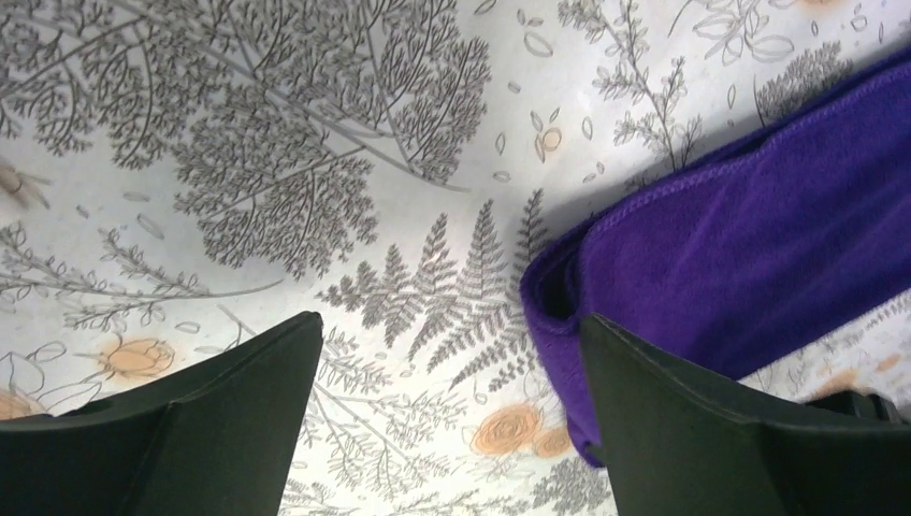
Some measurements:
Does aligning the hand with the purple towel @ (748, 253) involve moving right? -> Yes
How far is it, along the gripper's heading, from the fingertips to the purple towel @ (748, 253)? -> The purple towel @ (748, 253) is 2.4 inches ahead.
